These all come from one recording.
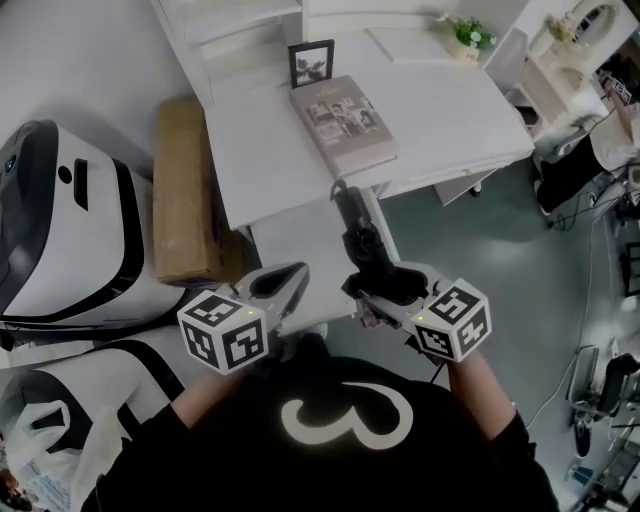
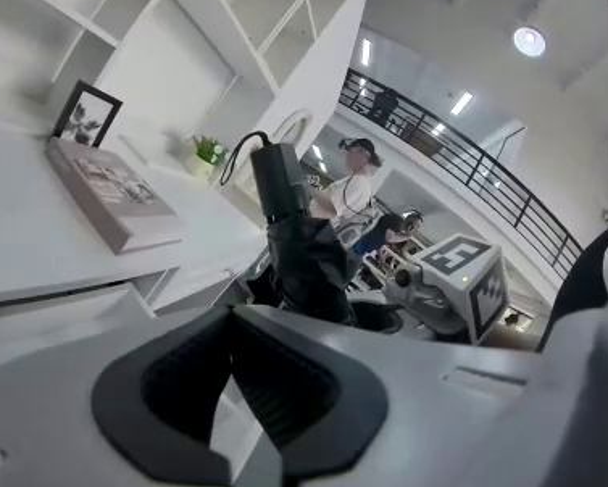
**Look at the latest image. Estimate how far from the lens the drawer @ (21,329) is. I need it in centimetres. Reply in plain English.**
The camera is 20 centimeters from the drawer @ (21,329).

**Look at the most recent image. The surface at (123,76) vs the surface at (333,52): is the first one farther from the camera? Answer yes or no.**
No.

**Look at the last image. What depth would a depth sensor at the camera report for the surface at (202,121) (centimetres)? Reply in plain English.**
99 centimeters.

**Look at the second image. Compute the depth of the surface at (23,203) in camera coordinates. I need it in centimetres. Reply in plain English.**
It's 18 centimeters away.

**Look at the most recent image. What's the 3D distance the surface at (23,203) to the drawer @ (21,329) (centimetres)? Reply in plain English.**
About 19 centimeters, straight-line.

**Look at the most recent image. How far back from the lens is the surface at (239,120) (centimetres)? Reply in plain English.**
It's 98 centimeters away.

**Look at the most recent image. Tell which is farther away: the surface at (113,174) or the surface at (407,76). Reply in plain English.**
Probably the surface at (407,76).

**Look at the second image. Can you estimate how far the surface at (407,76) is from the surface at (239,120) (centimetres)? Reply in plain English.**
I get 511 centimeters.

